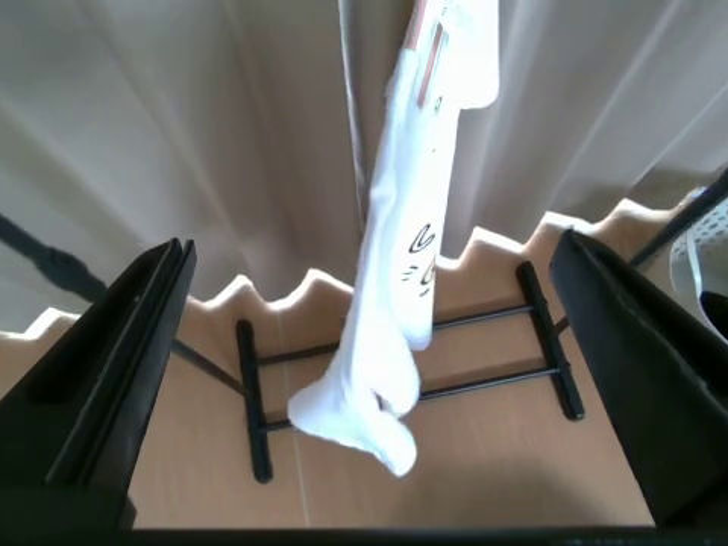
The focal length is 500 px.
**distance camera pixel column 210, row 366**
Approx. 91.3 cm

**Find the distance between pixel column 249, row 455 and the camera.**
Approx. 121.9 cm

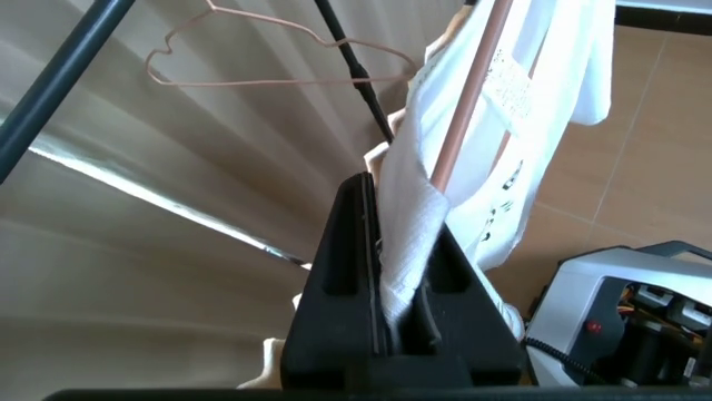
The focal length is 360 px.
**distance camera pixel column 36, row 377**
Approx. 69.4 cm

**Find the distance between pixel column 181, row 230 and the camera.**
Approx. 88.1 cm

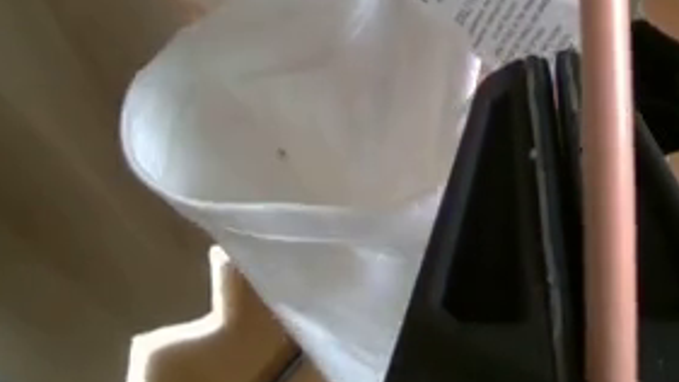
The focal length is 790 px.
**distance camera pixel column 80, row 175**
Approx. 104.6 cm

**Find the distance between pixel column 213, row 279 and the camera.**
Approx. 142.6 cm

